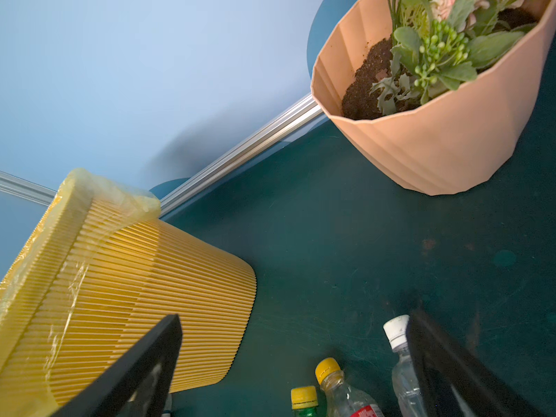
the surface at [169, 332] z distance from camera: 9 cm
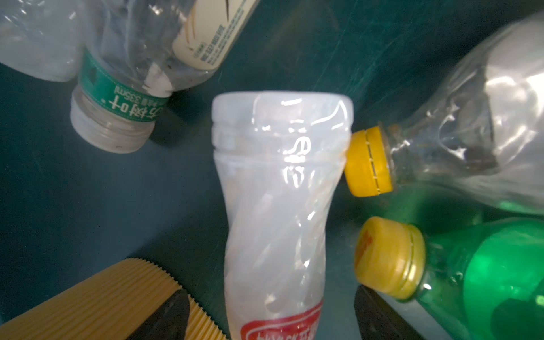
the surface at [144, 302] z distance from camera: 15 cm
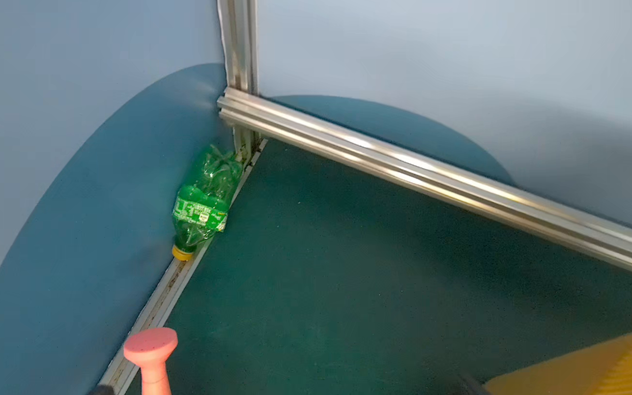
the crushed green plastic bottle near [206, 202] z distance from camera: 40 cm
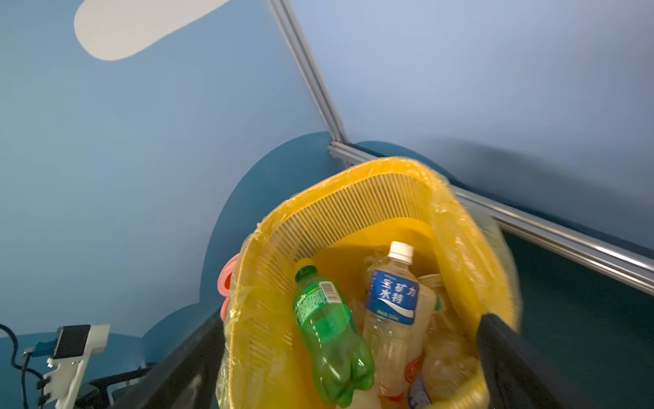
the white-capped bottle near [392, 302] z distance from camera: 34 cm
